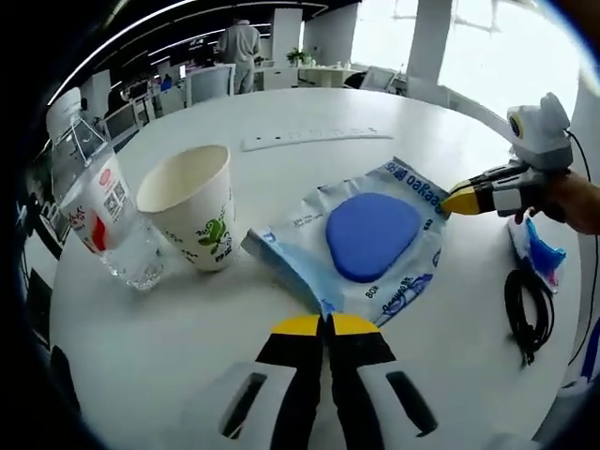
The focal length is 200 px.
Query: depth of the cup at (190, 217)
Report lengths in millimeters.
Result: 96 mm
Query: Find the distance between the packet at (361, 241) and the camera. Report lengths in millimeters.
Result: 161 mm
Query: What's the as-the-crow-flies distance from the point at (405, 120) to the packet at (361, 241) (millimeters)?
Result: 502 mm
